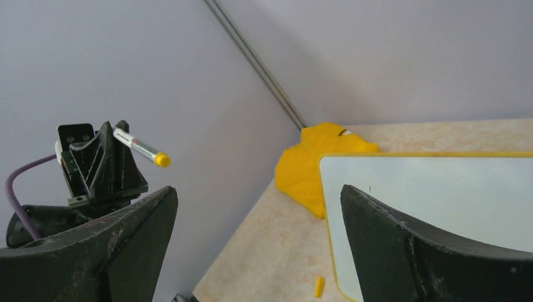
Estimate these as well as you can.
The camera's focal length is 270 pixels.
1. Are my finger tips less than 0.2 m off from the whiteboard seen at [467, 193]? Reply YES or NO.
NO.
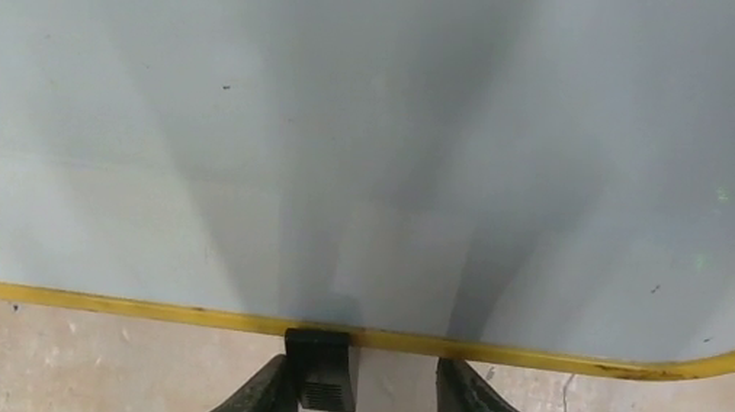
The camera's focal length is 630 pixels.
2. Are my finger tips less than 0.034 m off from the whiteboard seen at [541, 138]? Reply YES or NO.
NO.
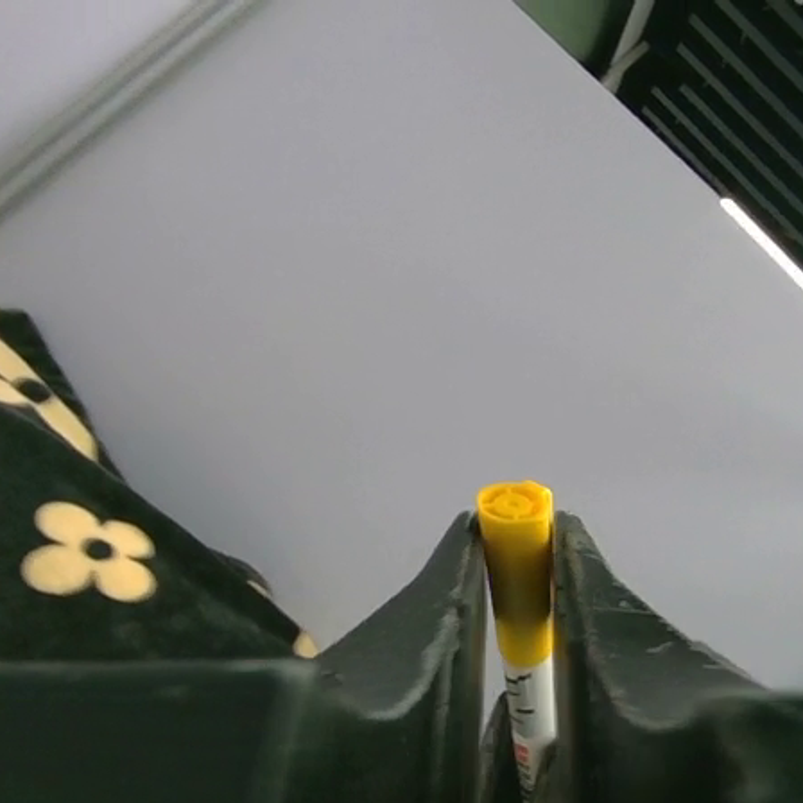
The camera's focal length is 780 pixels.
3. Are my finger tips less than 0.009 m off from the marker seen at [515, 506]? Reply YES or NO.
NO.
